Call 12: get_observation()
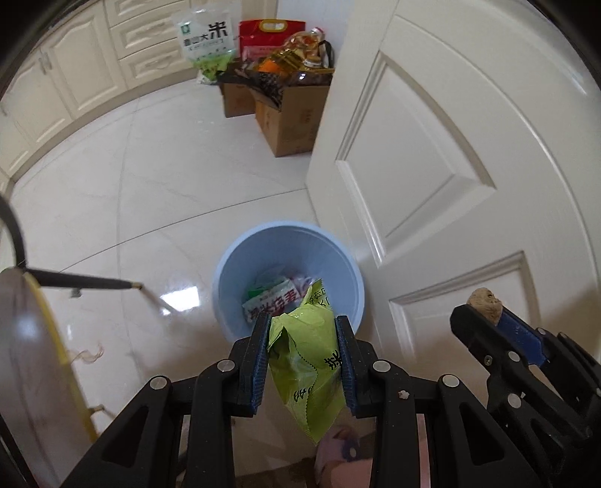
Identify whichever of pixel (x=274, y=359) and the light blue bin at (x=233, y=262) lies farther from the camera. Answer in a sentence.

Ranking pixel (x=274, y=359) and the light blue bin at (x=233, y=262) by depth, the farther comes out as the light blue bin at (x=233, y=262).

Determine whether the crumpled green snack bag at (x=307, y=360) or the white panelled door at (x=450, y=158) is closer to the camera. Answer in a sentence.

Weighing the crumpled green snack bag at (x=307, y=360) against the white panelled door at (x=450, y=158) for camera distance, the nearer is the crumpled green snack bag.

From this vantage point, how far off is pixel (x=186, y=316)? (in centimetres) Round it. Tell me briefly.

The distance from the camera to pixel (x=186, y=316) is 55 cm.

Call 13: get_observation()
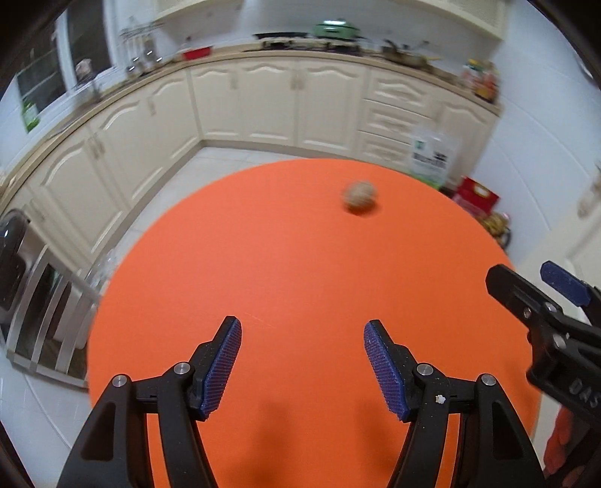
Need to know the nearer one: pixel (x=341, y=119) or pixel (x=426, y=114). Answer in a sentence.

Pixel (x=341, y=119) and pixel (x=426, y=114) differ in depth, and the closer of them is pixel (x=426, y=114).

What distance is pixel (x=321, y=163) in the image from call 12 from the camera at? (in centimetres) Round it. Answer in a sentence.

The camera sees pixel (x=321, y=163) in the image from call 12 at a depth of 53 cm.

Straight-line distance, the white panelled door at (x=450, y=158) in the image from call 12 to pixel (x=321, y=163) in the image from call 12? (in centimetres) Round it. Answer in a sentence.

The direct distance between the white panelled door at (x=450, y=158) in the image from call 12 and pixel (x=321, y=163) in the image from call 12 works out to 39 cm.

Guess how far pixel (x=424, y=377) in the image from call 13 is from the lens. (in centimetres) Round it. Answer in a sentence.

From where the picture was taken, pixel (x=424, y=377) in the image from call 13 is about 7 cm away.

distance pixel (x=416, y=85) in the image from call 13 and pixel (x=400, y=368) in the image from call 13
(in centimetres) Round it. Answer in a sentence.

The distance from pixel (x=416, y=85) in the image from call 13 to pixel (x=400, y=368) in the image from call 13 is 138 cm.

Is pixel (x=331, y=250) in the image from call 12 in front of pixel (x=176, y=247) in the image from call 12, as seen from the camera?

yes

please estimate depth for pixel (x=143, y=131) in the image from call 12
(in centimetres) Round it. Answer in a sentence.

From where the picture was taken, pixel (x=143, y=131) in the image from call 12 is about 71 cm away.

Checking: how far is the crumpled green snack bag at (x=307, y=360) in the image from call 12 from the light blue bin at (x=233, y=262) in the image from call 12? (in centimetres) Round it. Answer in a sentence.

Going straight from the crumpled green snack bag at (x=307, y=360) in the image from call 12 to the light blue bin at (x=233, y=262) in the image from call 12 covers 30 cm.

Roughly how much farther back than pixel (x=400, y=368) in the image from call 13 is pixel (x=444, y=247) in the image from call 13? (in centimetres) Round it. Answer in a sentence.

Along the viewing axis, pixel (x=444, y=247) in the image from call 13 lies beyond pixel (x=400, y=368) in the image from call 13 by 16 cm.

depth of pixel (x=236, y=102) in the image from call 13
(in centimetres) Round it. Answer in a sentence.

The camera is separated from pixel (x=236, y=102) in the image from call 13 by 124 cm.

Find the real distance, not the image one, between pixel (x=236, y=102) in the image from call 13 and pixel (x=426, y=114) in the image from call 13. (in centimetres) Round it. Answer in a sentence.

The vector from pixel (x=236, y=102) in the image from call 13 to pixel (x=426, y=114) in the image from call 13 has a length of 117 cm.

